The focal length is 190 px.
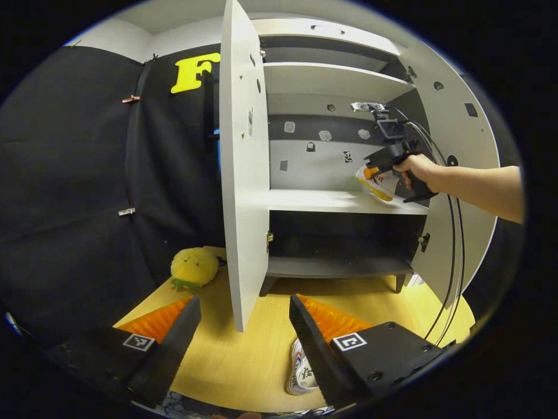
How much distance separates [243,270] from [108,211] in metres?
0.843

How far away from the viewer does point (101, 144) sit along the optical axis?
0.514 meters

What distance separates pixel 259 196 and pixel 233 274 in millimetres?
155

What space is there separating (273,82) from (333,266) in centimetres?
66.5

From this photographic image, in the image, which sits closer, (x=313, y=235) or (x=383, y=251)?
(x=383, y=251)

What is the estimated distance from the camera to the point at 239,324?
25.1 centimetres

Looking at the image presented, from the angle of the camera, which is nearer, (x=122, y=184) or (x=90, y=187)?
(x=90, y=187)

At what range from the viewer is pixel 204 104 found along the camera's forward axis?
27.20 inches

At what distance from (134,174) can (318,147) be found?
34.59 inches

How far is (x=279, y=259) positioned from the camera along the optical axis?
1.690ft

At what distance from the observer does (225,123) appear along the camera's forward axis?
0.168m

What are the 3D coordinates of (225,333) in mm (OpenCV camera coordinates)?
(-110, 341, 342)

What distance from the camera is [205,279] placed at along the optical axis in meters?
0.508

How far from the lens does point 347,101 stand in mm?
563

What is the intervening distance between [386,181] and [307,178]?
12.68 inches

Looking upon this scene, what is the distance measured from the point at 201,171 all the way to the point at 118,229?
55.4 centimetres

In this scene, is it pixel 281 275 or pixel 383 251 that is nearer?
pixel 281 275

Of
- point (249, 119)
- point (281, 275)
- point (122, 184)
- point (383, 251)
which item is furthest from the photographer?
point (122, 184)

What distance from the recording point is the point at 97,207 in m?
0.542

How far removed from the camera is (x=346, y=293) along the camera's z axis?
510mm

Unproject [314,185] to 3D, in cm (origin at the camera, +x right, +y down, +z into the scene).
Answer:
(13.5, -10.0, 67.9)

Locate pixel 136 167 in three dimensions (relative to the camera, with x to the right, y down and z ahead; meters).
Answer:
(-0.711, -0.254, 0.722)

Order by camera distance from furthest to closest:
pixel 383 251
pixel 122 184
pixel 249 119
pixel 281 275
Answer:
pixel 122 184
pixel 383 251
pixel 281 275
pixel 249 119
